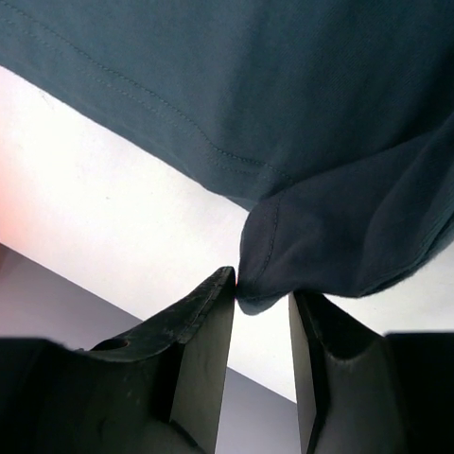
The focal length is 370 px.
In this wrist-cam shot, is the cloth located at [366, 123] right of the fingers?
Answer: Yes
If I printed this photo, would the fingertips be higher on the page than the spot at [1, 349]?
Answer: Yes
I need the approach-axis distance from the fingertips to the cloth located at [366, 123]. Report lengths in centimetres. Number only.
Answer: 2.5
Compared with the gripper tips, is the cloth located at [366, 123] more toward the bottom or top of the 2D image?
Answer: Top
